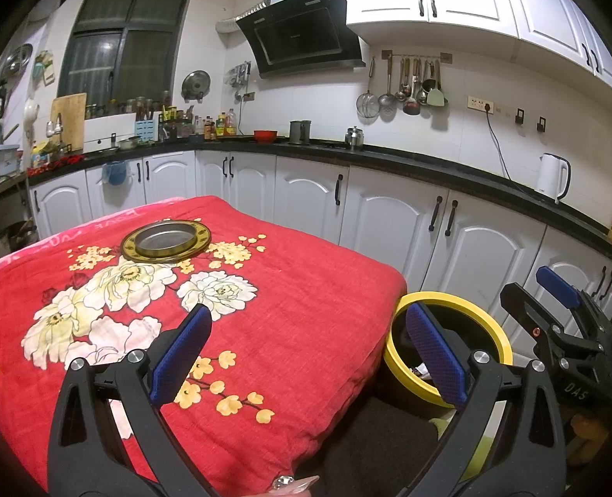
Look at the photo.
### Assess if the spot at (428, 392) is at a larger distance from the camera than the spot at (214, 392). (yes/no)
Yes

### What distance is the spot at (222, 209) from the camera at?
61.0 centimeters

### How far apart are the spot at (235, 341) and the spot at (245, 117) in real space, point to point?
206.6 centimeters

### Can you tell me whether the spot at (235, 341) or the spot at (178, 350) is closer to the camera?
The spot at (178, 350)

